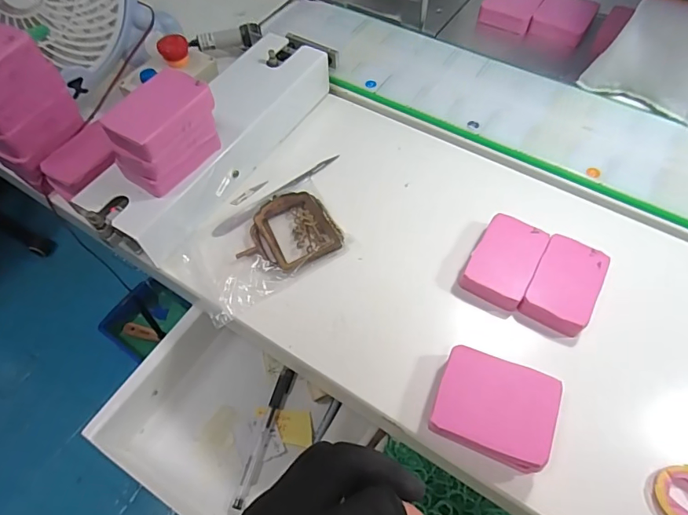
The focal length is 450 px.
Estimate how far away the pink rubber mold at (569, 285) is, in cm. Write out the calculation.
Endpoints: (585, 245), (547, 327)
True span ≈ 6.8 cm
Span in pixels = √((585 − 547)² + (327 − 245)²) = 90 px
Distance = focal length × true span ÷ span in pixels = 450 × 6.8 ÷ 90 = 34.0 cm
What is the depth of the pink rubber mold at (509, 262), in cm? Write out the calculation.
Endpoints: (523, 222), (484, 300)
True span ≈ 6.8 cm
Span in pixels = √((523 − 484)² + (300 − 222)²) = 87 px
Distance = focal length × true span ÷ span in pixels = 450 × 6.8 ÷ 87 = 35.2 cm
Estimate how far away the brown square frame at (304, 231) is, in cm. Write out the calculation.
Endpoints: (250, 233), (342, 233)
True span ≈ 7.7 cm
Span in pixels = 342 − 250 = 92 px
Distance = focal length × true span ÷ span in pixels = 450 × 7.7 ÷ 92 = 37.7 cm
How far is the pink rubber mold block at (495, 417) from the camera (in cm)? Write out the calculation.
Endpoints: (436, 390), (555, 431)
True span ≈ 8.0 cm
Span in pixels = √((555 − 436)² + (431 − 390)²) = 126 px
Distance = focal length × true span ÷ span in pixels = 450 × 8.0 ÷ 126 = 28.6 cm
